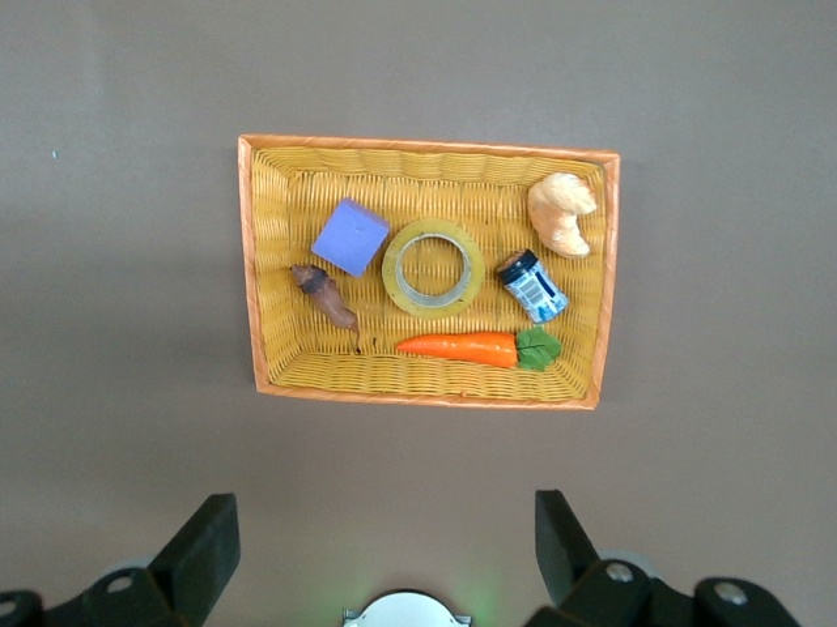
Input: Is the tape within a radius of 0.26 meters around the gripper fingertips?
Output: no
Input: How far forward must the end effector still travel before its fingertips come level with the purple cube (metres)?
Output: 0.386
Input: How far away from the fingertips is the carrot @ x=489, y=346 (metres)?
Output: 0.441
